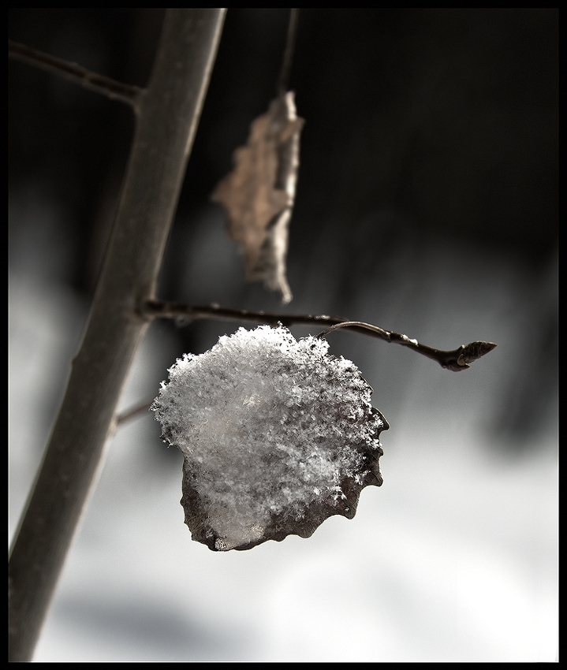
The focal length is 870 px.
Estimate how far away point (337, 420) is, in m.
0.17
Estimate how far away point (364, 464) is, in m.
0.17
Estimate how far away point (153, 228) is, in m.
0.24
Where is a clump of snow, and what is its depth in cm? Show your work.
Pixel: (270, 437)
Edge pixels: (184, 455), (378, 413)
Apparent size = sqrt((378 - 184)**2 + (455 - 413)**2) = 198 px
Physical size ~ 3.9 cm
Depth = focal length * physical size / apparent size = 870 * 3.9 / 198 = 17.1 cm
